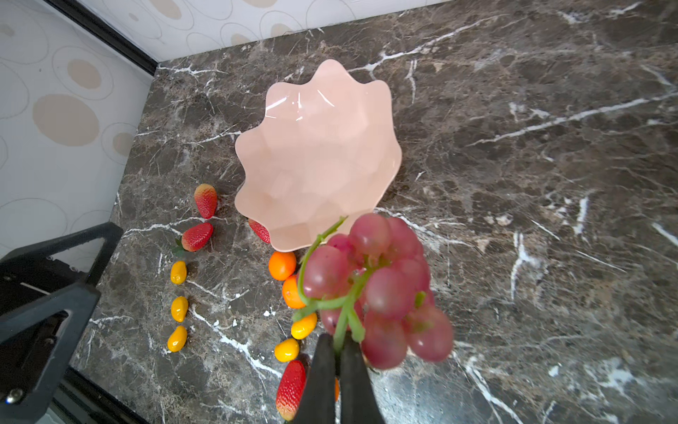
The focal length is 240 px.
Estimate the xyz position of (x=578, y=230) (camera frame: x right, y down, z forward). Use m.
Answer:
(0.256, 0.022, 0.253)

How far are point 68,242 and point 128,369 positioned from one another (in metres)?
0.380

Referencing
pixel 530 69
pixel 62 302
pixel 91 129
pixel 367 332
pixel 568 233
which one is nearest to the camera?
pixel 367 332

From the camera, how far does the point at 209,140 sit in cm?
49.8

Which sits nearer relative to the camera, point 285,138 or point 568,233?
point 568,233

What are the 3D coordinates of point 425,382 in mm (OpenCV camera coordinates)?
(100, 187, 275)

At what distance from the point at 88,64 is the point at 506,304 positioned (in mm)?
940

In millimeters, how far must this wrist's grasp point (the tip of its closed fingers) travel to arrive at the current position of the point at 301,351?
282

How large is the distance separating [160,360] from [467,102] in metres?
0.638

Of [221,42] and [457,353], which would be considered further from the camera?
[221,42]

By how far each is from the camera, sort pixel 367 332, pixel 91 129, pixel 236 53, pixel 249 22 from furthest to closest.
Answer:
pixel 91 129 > pixel 236 53 > pixel 249 22 > pixel 367 332

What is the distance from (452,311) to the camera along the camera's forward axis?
27.9 cm

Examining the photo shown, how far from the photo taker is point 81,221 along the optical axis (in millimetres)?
578

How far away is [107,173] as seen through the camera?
2.017 feet

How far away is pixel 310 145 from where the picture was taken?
0.388m

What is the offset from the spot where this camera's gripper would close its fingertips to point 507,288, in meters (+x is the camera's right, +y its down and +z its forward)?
(0.189, 0.033, 0.170)

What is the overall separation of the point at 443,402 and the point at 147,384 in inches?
19.61

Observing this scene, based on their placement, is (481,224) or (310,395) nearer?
(310,395)

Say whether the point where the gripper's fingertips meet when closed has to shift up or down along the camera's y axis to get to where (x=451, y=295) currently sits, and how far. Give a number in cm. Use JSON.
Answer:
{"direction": "down", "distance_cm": 4.6}

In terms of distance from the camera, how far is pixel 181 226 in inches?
18.69

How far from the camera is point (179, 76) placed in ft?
1.922

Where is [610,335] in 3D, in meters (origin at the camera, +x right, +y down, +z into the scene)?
(0.261, 0.114, 0.228)

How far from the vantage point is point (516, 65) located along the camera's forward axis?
309 millimetres

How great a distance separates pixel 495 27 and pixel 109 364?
86.7cm

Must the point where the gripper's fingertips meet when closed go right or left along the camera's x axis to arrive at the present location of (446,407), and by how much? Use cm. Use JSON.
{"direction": "right", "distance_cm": 12.0}

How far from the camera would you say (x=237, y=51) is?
52.3cm

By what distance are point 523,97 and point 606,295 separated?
8.80 inches
